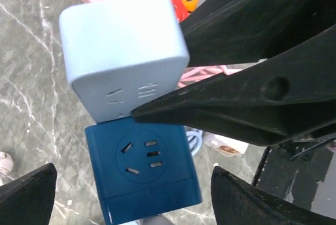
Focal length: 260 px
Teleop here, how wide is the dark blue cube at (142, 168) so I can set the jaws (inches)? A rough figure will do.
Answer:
2 inches
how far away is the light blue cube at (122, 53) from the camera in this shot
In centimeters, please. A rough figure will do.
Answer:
8 centimeters
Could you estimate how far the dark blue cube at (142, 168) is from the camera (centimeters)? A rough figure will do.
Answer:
15 centimeters
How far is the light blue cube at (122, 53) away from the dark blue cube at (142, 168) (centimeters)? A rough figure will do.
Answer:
8 centimeters
